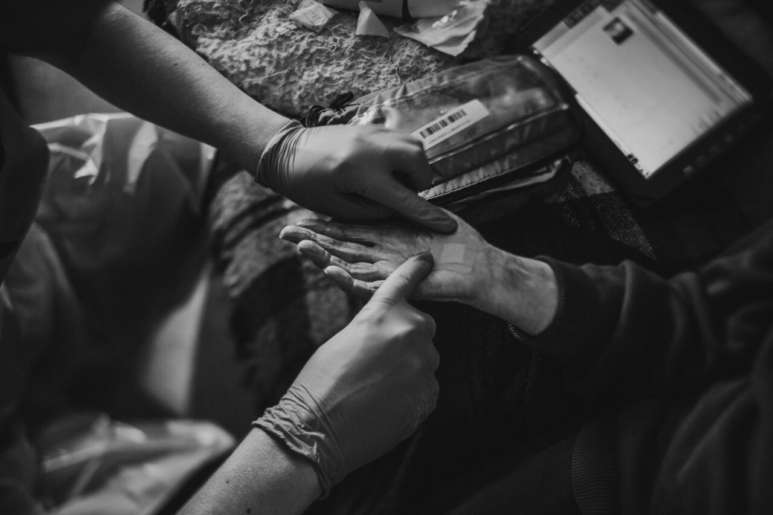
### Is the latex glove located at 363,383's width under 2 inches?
No.

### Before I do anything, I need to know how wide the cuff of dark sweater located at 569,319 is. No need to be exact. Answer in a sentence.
I'd say 3 inches.

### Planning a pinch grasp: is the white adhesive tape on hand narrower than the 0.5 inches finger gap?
No.

